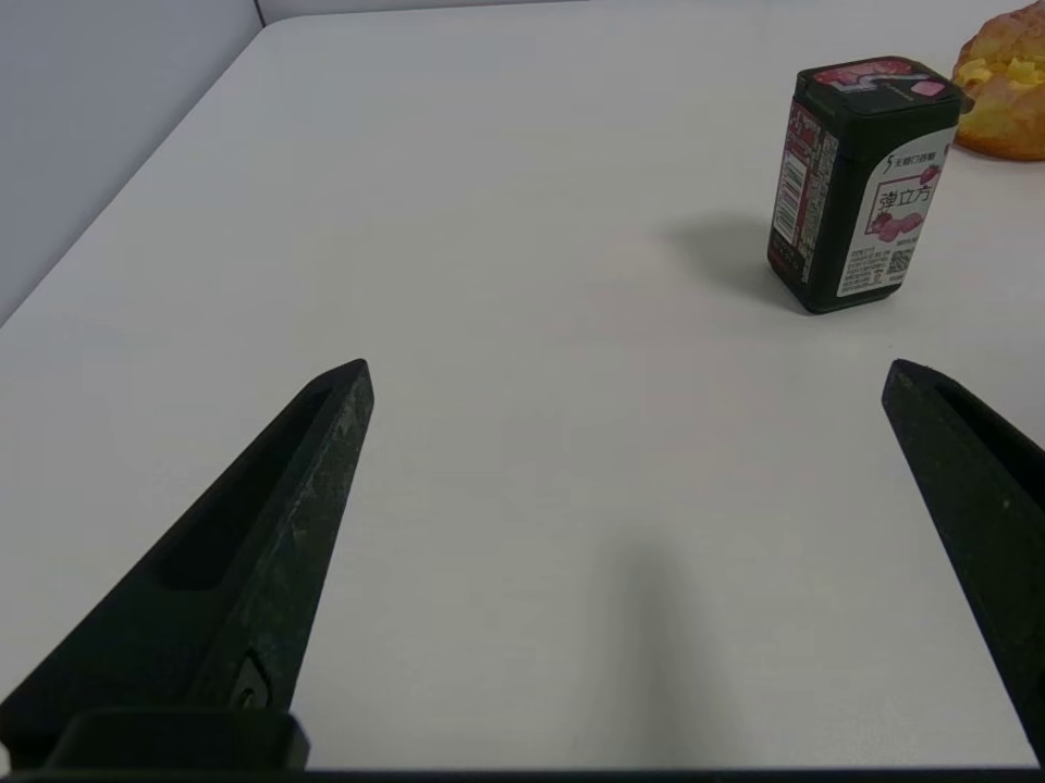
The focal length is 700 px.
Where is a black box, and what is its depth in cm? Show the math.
Location: (863, 182)
Opposite edges: (803, 306), (895, 56)
Size in pixels = sqrt((895 - 803)**2 + (306 - 56)**2) = 266 px
Actual size ~ 8.9 cm
Distance = focal length * actual size / size in pixels = 700 * 8.9 / 266 = 23.4 cm
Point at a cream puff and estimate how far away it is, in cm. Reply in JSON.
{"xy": [1039, 79], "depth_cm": 32.0}
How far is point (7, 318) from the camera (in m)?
0.306
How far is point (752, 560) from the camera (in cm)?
19.8
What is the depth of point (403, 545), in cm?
20.7
